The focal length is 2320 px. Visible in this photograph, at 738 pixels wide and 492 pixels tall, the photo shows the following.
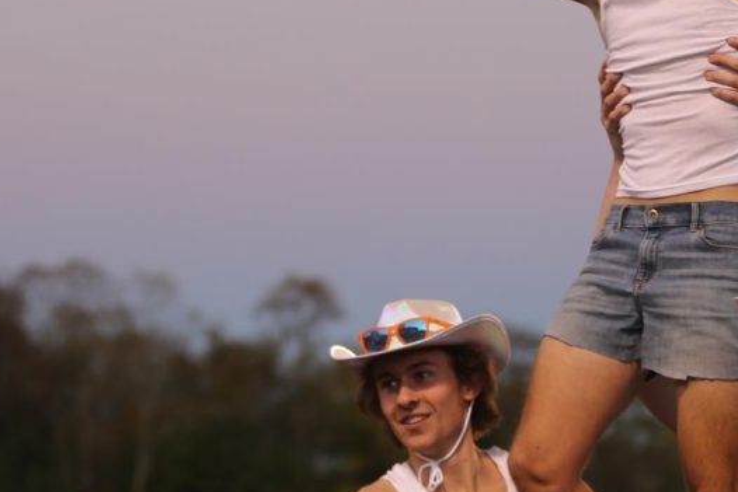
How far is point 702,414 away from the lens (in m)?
5.84

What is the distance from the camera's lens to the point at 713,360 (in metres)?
5.84

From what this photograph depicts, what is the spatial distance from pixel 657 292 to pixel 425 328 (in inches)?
23.8

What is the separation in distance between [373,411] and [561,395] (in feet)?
1.70

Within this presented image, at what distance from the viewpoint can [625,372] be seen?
5.98 m

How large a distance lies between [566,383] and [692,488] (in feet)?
1.38

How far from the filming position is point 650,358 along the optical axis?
5.92m

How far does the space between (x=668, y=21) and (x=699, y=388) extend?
98cm

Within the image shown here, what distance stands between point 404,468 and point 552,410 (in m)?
0.41

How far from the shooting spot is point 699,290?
19.3 feet

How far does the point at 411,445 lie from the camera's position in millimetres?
5916

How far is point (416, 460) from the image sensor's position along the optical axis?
235 inches

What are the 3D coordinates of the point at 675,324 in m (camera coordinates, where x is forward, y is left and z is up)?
(5.89, -0.78, -0.20)

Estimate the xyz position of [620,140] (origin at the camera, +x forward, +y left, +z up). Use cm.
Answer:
(634, -69, 29)

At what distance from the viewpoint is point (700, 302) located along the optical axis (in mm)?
5876

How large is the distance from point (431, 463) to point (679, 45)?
1273 millimetres

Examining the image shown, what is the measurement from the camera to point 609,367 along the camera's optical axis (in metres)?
5.96

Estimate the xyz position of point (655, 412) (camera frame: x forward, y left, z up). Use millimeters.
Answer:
(6200, -769, -448)
